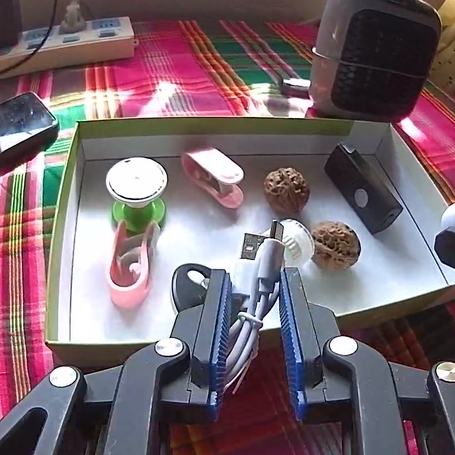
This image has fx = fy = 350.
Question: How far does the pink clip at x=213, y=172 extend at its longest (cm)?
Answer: I'd guess 4.4 cm.

